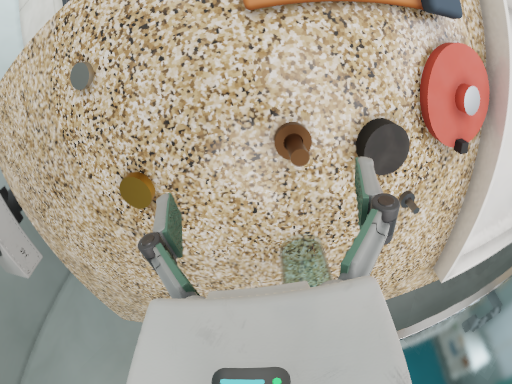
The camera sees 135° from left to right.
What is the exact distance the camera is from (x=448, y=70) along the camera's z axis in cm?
16.0

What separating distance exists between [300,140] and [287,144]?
0.014m

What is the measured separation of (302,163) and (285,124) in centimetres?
5.5

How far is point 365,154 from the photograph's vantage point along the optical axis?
0.726 feet

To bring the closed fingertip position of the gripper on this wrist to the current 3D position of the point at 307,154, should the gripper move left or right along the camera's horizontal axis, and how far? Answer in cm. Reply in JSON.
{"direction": "right", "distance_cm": 4.2}

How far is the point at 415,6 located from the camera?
13.0cm

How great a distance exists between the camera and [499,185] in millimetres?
262

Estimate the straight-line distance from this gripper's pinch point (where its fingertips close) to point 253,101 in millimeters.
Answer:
110

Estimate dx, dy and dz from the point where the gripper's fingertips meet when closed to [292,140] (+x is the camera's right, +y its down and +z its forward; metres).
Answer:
(0.032, -0.049, 0.054)

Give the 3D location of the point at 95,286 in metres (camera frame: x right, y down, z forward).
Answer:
(-0.452, 0.266, 0.452)

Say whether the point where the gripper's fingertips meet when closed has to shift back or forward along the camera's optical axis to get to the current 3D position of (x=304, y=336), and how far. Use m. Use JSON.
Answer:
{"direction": "back", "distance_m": 0.113}

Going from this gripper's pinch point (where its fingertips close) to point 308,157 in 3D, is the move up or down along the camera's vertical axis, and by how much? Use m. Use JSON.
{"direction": "up", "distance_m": 0.029}

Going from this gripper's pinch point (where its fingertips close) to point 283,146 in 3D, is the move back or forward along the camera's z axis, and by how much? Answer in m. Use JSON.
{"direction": "forward", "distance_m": 0.074}

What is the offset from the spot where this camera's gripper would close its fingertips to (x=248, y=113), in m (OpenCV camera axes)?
(-0.013, -0.082, 0.066)

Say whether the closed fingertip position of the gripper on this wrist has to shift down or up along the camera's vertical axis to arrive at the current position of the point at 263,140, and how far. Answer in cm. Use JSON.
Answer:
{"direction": "up", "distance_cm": 5.6}

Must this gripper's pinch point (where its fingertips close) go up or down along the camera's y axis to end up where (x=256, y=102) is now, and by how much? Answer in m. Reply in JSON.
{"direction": "up", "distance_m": 0.092}

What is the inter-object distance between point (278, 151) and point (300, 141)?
0.107 ft

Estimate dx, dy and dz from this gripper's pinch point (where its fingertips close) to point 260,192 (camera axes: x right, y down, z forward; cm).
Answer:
(0.1, 0.3, 12.1)

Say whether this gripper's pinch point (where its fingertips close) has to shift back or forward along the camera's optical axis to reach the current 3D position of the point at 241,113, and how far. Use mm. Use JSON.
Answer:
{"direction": "forward", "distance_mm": 66}

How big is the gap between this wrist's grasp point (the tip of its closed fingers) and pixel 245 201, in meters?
0.131
